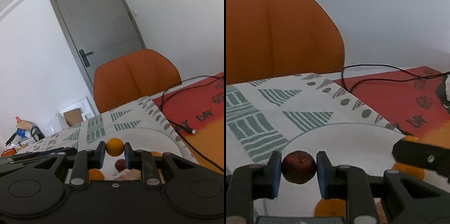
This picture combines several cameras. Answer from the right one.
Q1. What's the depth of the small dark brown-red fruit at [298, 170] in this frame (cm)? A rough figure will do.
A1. 12 centimeters.

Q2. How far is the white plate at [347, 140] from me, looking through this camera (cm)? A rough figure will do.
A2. 27 centimeters.

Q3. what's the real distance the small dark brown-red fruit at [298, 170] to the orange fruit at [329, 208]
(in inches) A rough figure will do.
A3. 3 inches.

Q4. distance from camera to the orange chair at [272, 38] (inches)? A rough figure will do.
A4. 26 inches.

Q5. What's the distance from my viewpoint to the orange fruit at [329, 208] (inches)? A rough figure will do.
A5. 7 inches.

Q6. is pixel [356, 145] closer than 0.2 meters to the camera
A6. No.

